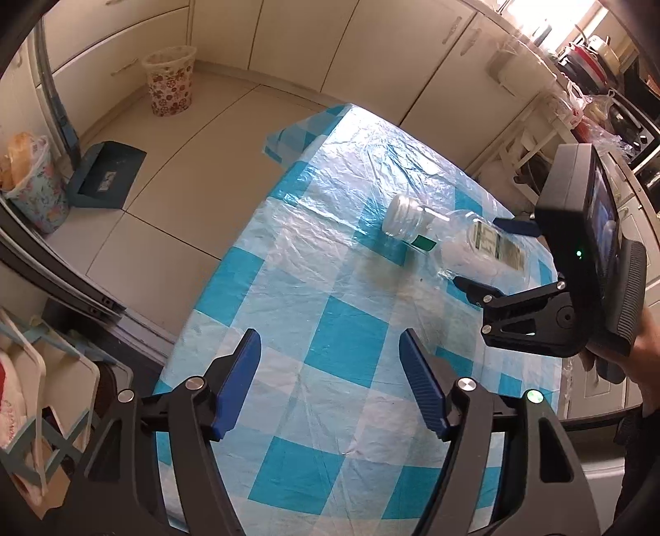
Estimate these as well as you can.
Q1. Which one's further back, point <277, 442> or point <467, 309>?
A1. Point <467, 309>

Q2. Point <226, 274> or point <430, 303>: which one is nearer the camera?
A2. Point <226, 274>

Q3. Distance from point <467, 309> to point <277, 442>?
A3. Approx. 21.9 centimeters

